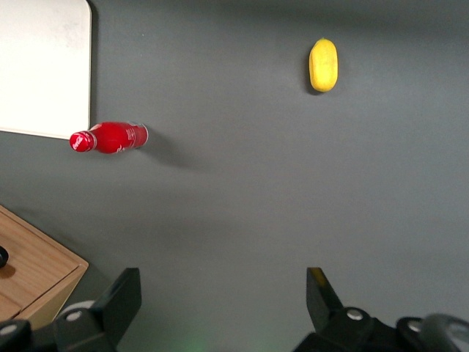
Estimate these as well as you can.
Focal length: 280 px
Input: Quick question, how long is the yellow lemon?
Output: Around 8.8 cm long.
Input: What would you say the width of the yellow lemon is?
Output: Probably around 4.8 cm.
Input: How far from the camera would you say the bottle is?
Output: Maybe 42.7 cm.
Input: Looking at this photo, what's the depth of the yellow lemon?
Output: 46.7 cm.
